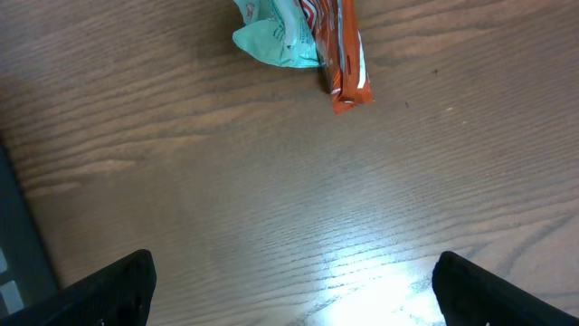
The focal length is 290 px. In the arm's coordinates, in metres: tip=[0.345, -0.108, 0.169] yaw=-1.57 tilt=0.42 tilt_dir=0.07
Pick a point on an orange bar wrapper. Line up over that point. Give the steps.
Orange bar wrapper: pixel (330, 14)
Going straight down, the gripper lands at: (296, 193)
Error right in the image: about 0.026 m
Error up in the image: about 0.148 m
Image right, in the arm's axes = (cos(yaw), sin(yaw)) = (cos(-1.57), sin(-1.57)) = (0.001, -1.000)
Image up, in the arm's axes = (-sin(yaw), cos(yaw)) = (1.000, 0.001)
Move = error right * image right + error up * image up = 0.026 * (0.001, -1.000) + 0.148 * (1.000, 0.001) = (0.148, -0.026) m
Goal = tip + move = (0.345, -0.108) + (0.148, -0.026) = (0.493, -0.134) m
Length of the move = sqrt(0.148^2 + (-0.026)^2) = 0.150 m
Lined up before the move (within 0.02 m)? 0.150 >= 0.02, so no
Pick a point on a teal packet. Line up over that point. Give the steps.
Teal packet: pixel (274, 37)
Going straight down, the gripper lands at: (296, 193)
Error right in the image: about -0.018 m
Error up in the image: about 0.125 m
Image right, in the arm's axes = (cos(yaw), sin(yaw)) = (cos(-1.57), sin(-1.57)) = (0.001, -1.000)
Image up, in the arm's axes = (-sin(yaw), cos(yaw)) = (1.000, 0.001)
Move = error right * image right + error up * image up = -0.018 * (0.001, -1.000) + 0.125 * (1.000, 0.001) = (0.125, 0.018) m
Goal = tip + move = (0.345, -0.108) + (0.125, 0.018) = (0.470, -0.090) m
Length of the move = sqrt(0.125^2 + 0.018^2) = 0.126 m
Lined up before the move (within 0.02 m)? 0.126 >= 0.02, so no
